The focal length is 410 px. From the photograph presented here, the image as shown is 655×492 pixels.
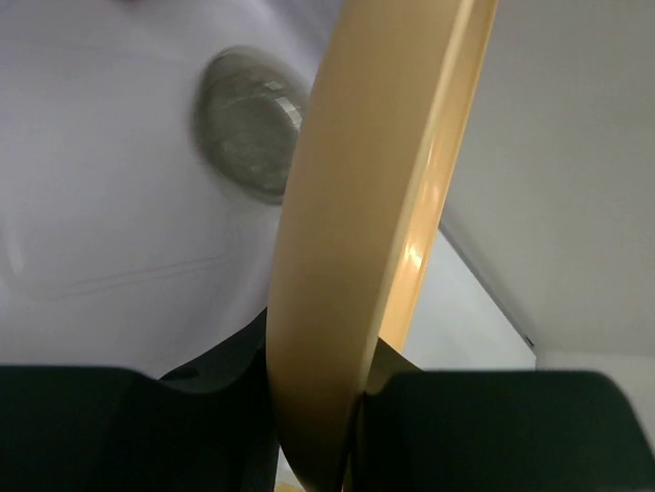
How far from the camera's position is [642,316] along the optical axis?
0.731 meters

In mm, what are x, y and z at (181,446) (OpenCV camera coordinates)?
(-12, 17, 34)

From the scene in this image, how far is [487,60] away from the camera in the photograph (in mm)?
472

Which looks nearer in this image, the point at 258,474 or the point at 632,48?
the point at 258,474

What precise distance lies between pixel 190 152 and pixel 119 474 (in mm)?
391

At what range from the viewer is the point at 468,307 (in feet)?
2.448

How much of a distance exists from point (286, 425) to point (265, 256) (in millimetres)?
364

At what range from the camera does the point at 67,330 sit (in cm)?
30.1

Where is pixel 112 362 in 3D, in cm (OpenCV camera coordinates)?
(-16.9, 9.2, 31.9)

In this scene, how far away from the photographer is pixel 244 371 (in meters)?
0.075

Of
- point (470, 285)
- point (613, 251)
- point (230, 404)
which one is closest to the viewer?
point (230, 404)

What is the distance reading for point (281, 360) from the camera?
0.071m

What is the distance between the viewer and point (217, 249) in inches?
15.49

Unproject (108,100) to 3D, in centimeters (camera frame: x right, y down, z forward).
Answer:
(-18.4, -12.2, 34.2)

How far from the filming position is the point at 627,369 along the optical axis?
841 mm

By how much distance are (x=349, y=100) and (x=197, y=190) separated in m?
0.348

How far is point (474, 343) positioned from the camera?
29.56 inches

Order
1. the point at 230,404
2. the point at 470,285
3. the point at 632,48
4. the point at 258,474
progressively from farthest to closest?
the point at 470,285, the point at 632,48, the point at 258,474, the point at 230,404

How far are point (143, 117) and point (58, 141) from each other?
0.243ft

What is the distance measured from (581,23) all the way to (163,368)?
516 millimetres

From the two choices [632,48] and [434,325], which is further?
[434,325]

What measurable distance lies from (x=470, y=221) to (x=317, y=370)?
687 millimetres

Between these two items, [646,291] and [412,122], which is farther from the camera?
[646,291]
